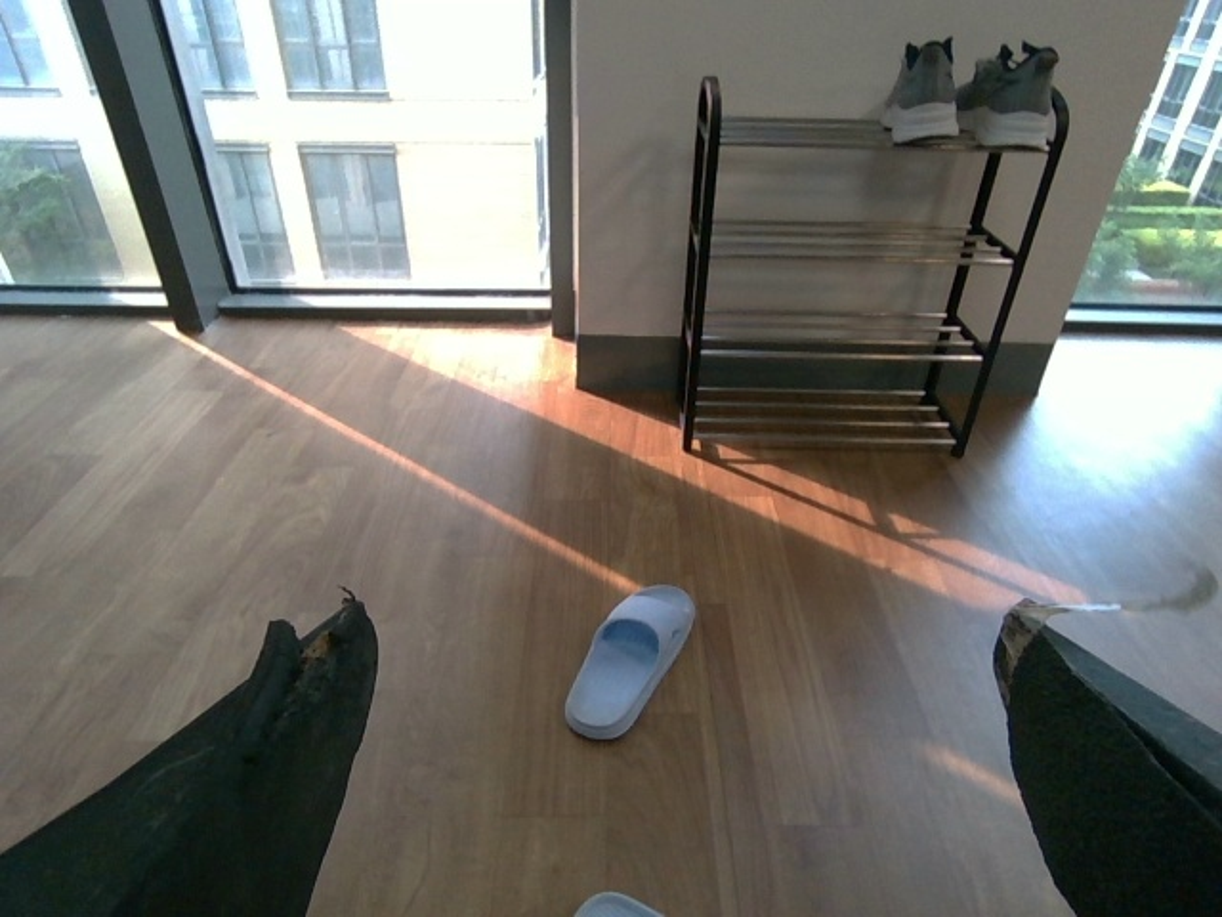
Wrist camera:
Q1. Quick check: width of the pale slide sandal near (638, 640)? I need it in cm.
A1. Around 8.0 centimetres.

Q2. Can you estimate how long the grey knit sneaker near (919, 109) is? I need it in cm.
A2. Around 12.5 centimetres.

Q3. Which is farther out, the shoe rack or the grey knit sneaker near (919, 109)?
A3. The shoe rack.

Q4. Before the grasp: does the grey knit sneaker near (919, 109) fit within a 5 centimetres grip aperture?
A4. No.

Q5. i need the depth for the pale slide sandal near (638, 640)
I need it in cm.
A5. Around 79.0 centimetres.

